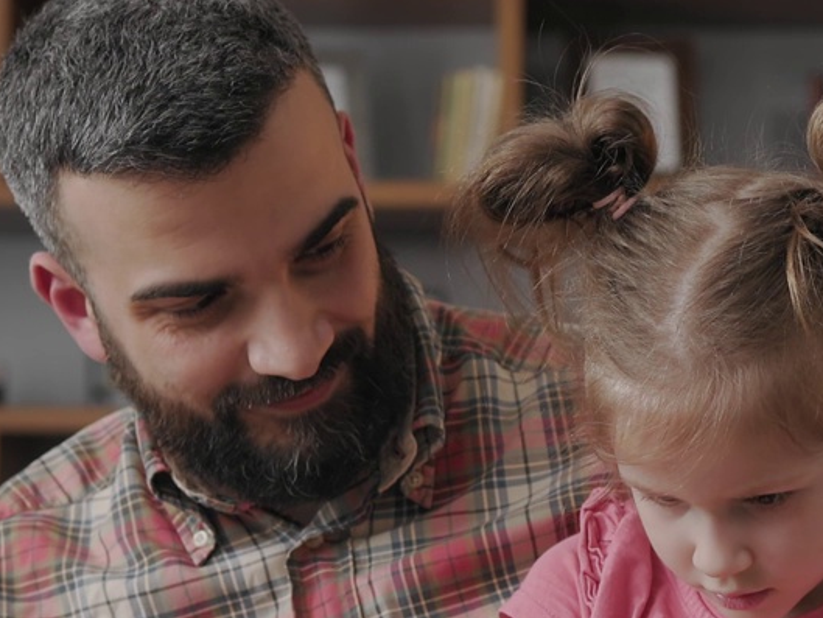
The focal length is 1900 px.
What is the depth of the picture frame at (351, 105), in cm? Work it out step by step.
Edge pixels: (326, 59), (375, 174)
Physical size ≈ 25.0 cm
Apparent size = √((375 − 326)² + (174 − 59)²) = 125 px
Depth = focal length × physical size / apparent size = 1900 × 25.0 / 125 = 380.0 cm
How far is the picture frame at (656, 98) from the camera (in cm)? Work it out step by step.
Edge pixels: (662, 43), (663, 172)
Physical size ≈ 25.6 cm
Apparent size = √((663 − 662)² + (172 − 43)²) = 129 px
Depth = focal length × physical size / apparent size = 1900 × 25.6 / 129 = 377.1 cm
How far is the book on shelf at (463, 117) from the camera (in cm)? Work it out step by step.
Edge pixels: (474, 66), (460, 181)
Physical size ≈ 22.8 cm
Apparent size = √((474 − 460)² + (181 − 66)²) = 116 px
Depth = focal length × physical size / apparent size = 1900 × 22.8 / 116 = 373.4 cm
